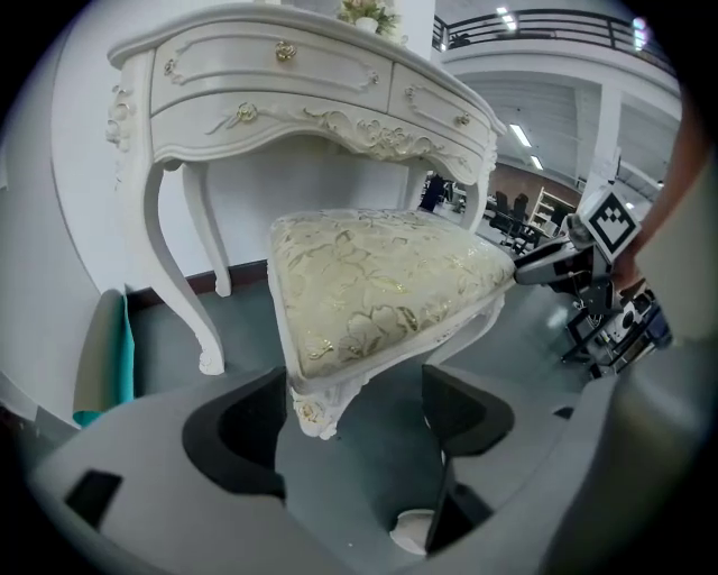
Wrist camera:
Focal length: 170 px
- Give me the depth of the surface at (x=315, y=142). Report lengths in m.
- 0.451 meters
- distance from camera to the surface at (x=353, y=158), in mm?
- 616 millimeters
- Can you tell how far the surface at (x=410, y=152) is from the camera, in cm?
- 30.1 centimeters
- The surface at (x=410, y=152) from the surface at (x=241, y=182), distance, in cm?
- 56.2 centimeters
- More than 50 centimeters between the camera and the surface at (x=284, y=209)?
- yes
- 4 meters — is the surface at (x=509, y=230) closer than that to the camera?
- yes
